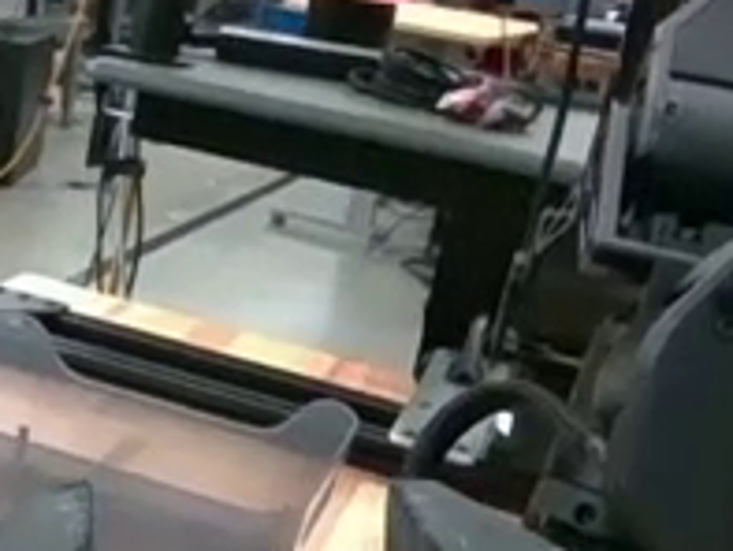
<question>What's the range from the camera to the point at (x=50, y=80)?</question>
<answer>476.9 cm.</answer>
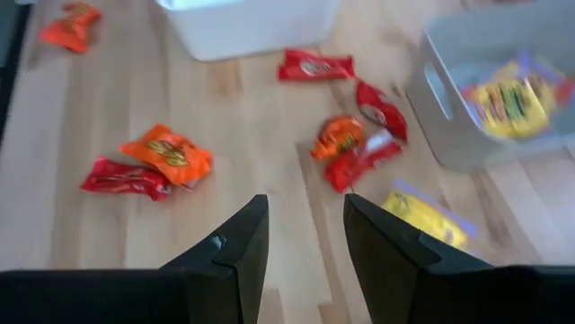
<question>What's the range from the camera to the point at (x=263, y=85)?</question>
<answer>34.4 cm.</answer>
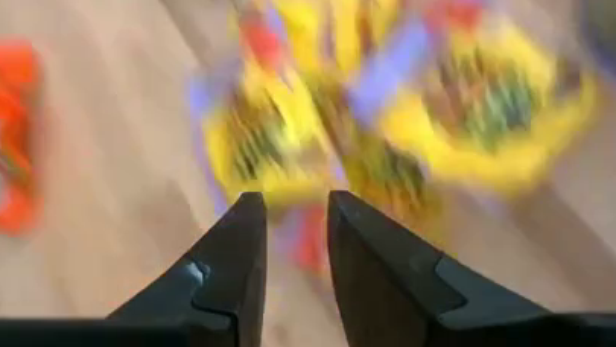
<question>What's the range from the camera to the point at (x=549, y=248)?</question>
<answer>18.6 cm.</answer>
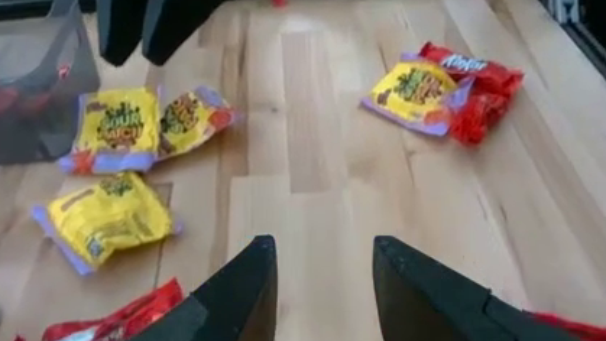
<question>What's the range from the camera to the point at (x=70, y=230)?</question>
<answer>29.9 cm.</answer>
